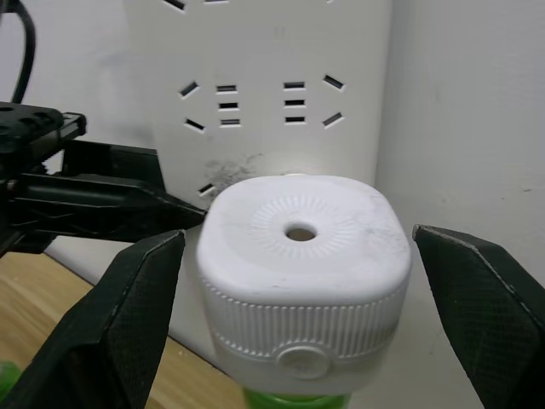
- Which is nearer to the camera, would you say: point (106, 340) or point (373, 290)?
- Point (106, 340)
- Farther one, point (131, 363) or point (236, 84)?
- Point (236, 84)
- Please report the distance between the lens and point (270, 113). No need to be exact.
- 115 mm
